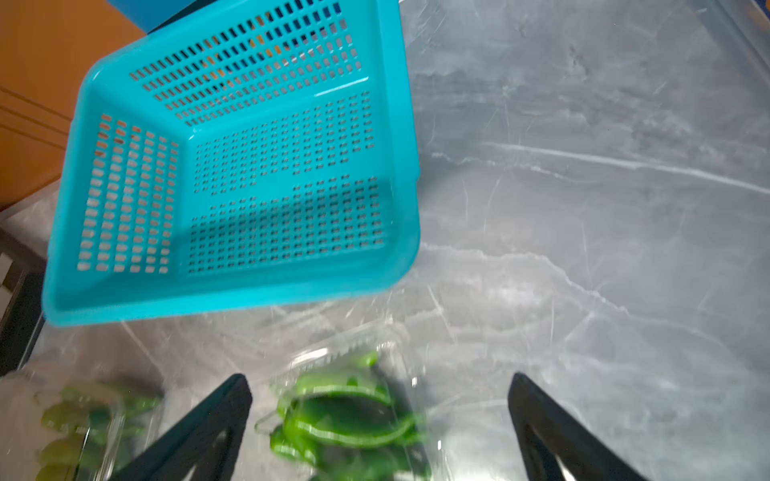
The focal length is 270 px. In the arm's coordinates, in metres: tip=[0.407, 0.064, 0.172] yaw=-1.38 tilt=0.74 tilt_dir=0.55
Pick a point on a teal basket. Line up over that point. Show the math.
Teal basket: pixel (239, 194)
Going straight down, the gripper lands at: (432, 334)
Offset right in the image ~ -0.233 m
Offset up in the image ~ 0.146 m
Image right, in the arm's axes = (cos(yaw), sin(yaw)) = (cos(-1.38), sin(-1.38)) = (0.190, -0.982)
Image up, in the arm's axes = (-sin(yaw), cos(yaw)) = (0.982, 0.190)
Move = offset right * image right + offset up * image up = -0.233 * (0.190, -0.982) + 0.146 * (0.982, 0.190) = (0.099, 0.257) m
Goal = tip + move = (0.407, 0.064) + (0.099, 0.257) = (0.506, 0.321) m
Distance to move = sqrt(0.099**2 + 0.257**2) = 0.275 m
Lined up already (within 0.02 m)? 0.275 >= 0.02, so no
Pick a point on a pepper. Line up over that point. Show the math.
Pepper: pixel (343, 421)
Going straight down, the gripper lands at: (432, 334)
Offset right in the image ~ -0.072 m
Offset up in the image ~ -0.065 m
Image right, in the arm's axes = (cos(yaw), sin(yaw)) = (cos(-1.38), sin(-1.38)) = (0.190, -0.982)
Image up, in the arm's axes = (-sin(yaw), cos(yaw)) = (0.982, 0.190)
Move = offset right * image right + offset up * image up = -0.072 * (0.190, -0.982) + (-0.065) * (0.982, 0.190) = (-0.078, 0.058) m
Goal = tip + move = (0.407, 0.064) + (-0.078, 0.058) = (0.329, 0.122) m
Distance to move = sqrt((-0.078)**2 + 0.058**2) = 0.097 m
Lined up already (within 0.02 m)? 0.097 >= 0.02, so no
